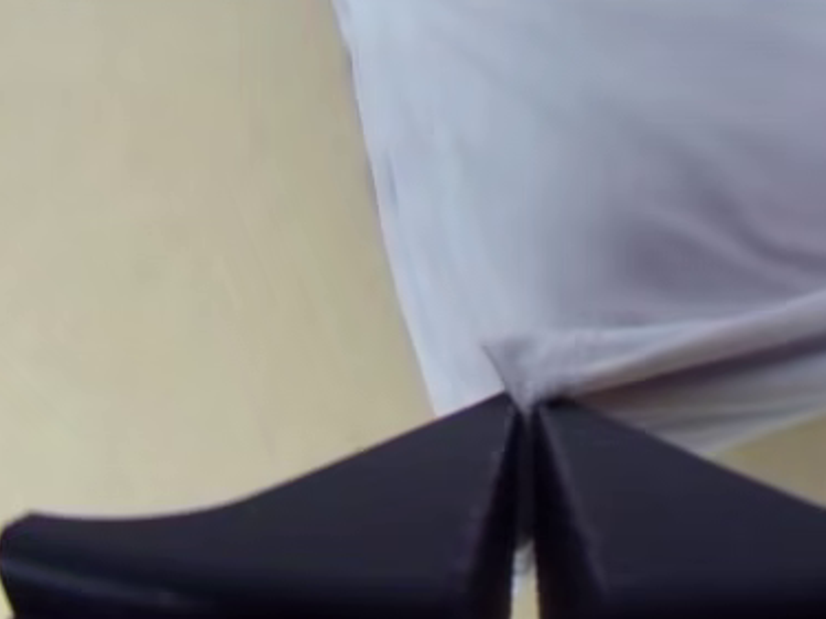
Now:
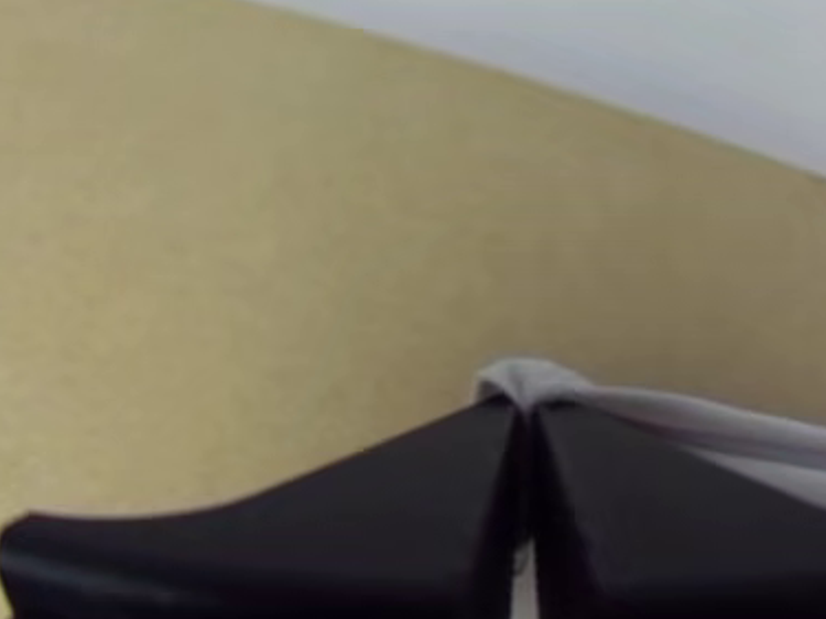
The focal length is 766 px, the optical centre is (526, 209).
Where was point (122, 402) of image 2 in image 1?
[181, 394]
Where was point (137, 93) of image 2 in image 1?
[105, 98]
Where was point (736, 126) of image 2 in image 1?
out of view
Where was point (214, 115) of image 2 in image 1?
[180, 95]
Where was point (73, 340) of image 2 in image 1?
[124, 355]
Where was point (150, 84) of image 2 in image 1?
[114, 85]
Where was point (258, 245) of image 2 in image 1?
[253, 210]
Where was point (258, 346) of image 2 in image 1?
[279, 306]
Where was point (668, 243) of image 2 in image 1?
[631, 86]
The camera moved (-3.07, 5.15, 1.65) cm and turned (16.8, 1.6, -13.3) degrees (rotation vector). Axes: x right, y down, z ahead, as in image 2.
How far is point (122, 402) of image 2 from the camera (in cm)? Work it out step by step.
Same point in image 1: (181, 394)
Lens distortion: too large to triangulate
Depth by eye ≈ 23.5 cm
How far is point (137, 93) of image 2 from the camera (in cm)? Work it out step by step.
Same point in image 1: (105, 98)
Lens distortion: too large to triangulate
Depth by eye ≈ 33.3 cm
